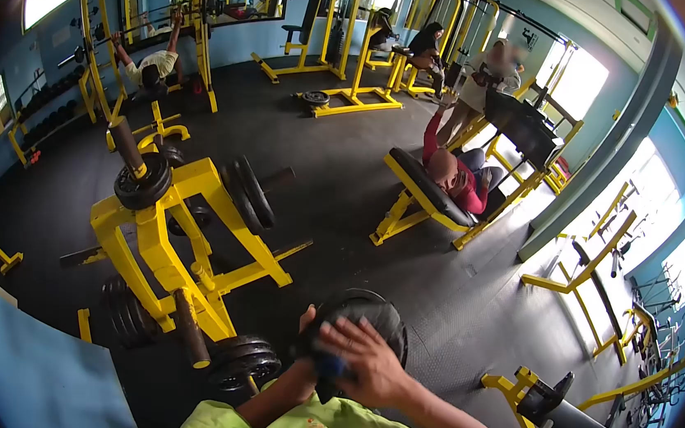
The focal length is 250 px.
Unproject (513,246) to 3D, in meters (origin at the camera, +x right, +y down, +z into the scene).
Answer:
(1.614, 0.292, 1.986)

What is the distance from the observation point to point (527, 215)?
7.616 feet

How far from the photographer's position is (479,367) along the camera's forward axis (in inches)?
50.24

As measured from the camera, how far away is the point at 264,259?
1.062m

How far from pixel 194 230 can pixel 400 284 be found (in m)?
1.239

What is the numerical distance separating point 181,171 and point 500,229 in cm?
236.6

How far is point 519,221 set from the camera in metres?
2.206

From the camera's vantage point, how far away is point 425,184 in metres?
1.199

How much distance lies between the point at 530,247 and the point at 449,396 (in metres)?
1.672

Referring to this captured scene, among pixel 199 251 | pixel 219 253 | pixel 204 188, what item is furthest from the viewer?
pixel 219 253

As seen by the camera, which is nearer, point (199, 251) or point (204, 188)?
point (204, 188)

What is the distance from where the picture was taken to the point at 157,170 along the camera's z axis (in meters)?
0.460

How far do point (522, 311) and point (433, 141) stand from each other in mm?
1553

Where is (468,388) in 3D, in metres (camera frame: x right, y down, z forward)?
(0.822, 1.110, 1.199)

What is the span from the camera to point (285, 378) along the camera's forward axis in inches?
13.23

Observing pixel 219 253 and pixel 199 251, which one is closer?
pixel 199 251

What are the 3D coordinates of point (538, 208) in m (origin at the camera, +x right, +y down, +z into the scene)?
(2.510, -0.105, 2.523)

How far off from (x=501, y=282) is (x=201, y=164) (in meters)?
2.174

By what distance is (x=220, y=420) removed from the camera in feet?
0.606

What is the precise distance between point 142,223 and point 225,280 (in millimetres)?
683

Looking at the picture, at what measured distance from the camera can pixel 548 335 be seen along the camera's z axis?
1.491 meters

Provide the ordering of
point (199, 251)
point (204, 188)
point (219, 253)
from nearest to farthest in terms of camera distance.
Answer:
point (204, 188), point (199, 251), point (219, 253)
